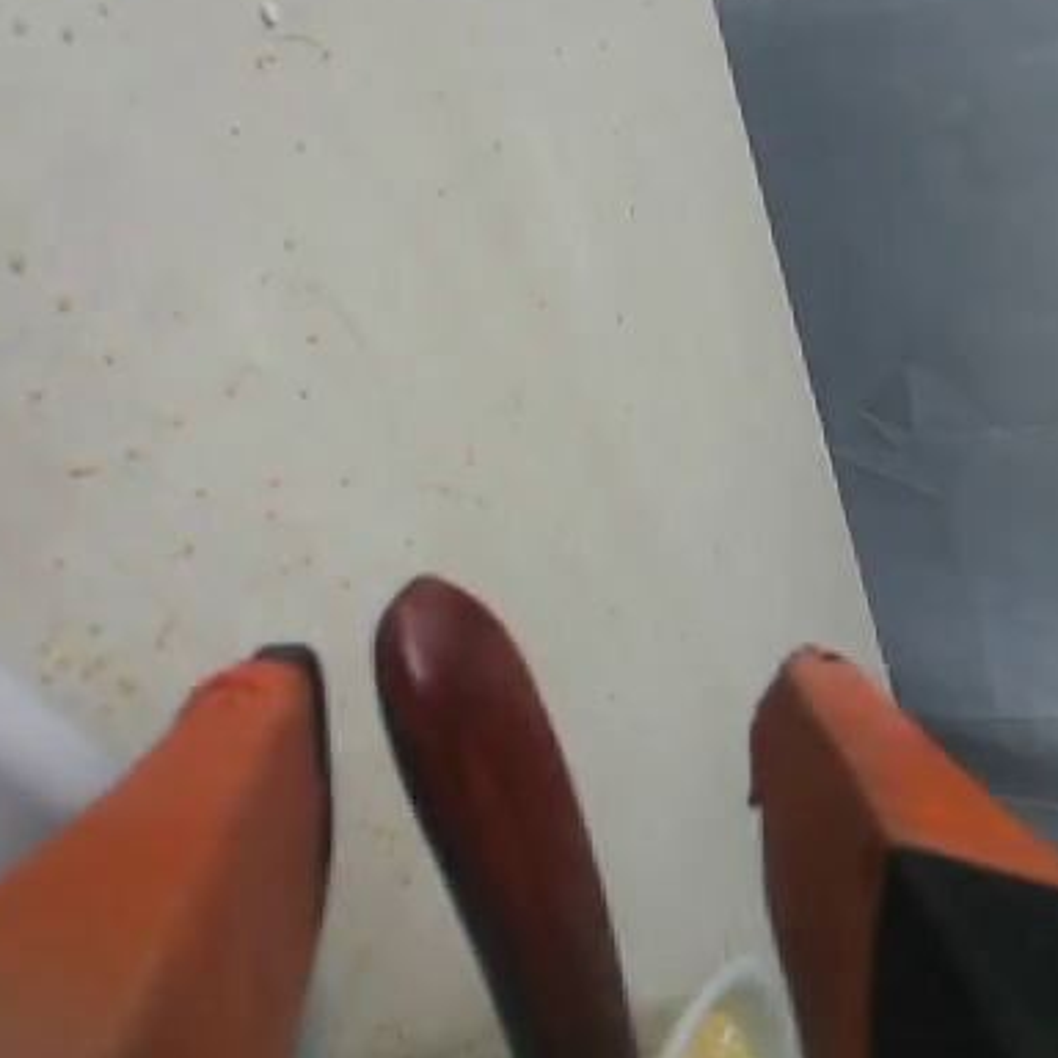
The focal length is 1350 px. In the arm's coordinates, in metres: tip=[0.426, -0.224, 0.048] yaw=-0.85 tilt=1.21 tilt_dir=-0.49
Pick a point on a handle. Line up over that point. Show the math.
Handle: pixel (497, 805)
Spot straight below the gripper: (35, 682)
Error right in the picture ≈ -0.018 m (as if seen from straight overhead; perspective puts the point's pixel right of the landing spot)
Error up in the picture ≈ 0.001 m
Picture right, in the arm's axes = (cos(yaw), sin(yaw)) = (cos(-0.85), sin(-0.85)) = (0.660, -0.751)
Picture up, in the arm's axes = (-sin(yaw), cos(yaw)) = (0.751, 0.660)
Move = error right × picture right + error up × picture up = -0.018 × (0.660, -0.751) + 0.001 × (0.751, 0.660) = (-0.011, 0.014) m
New position = tip + move = (0.426, -0.224) + (-0.011, 0.014) = (0.415, -0.210) m
Distance to move = √((-0.011)² + 0.014²) = 0.018 m
Already lined up (within 0.02 m)? 0.018 < 0.02, so yes
